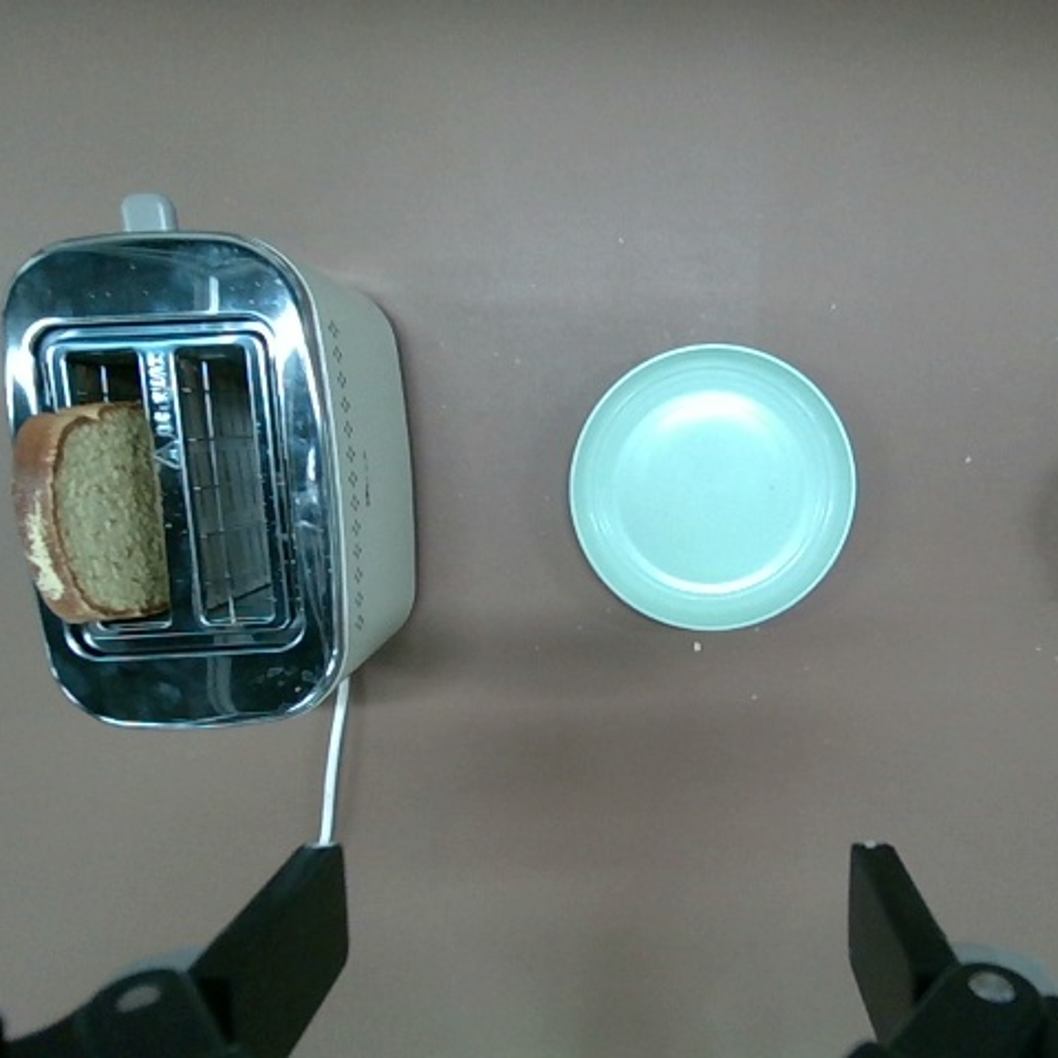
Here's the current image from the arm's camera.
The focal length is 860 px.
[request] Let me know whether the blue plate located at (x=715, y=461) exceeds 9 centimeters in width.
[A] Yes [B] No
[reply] A
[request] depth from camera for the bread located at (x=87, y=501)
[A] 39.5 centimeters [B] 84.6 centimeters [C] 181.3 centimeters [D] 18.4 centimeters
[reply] A
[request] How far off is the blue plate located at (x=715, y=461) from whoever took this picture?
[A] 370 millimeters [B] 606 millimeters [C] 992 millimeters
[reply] B
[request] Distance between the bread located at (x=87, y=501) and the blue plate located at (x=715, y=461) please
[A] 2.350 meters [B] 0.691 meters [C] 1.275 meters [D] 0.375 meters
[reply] D
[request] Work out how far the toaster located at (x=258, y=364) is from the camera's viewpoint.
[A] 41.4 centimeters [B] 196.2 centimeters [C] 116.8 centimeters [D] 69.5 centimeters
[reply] A
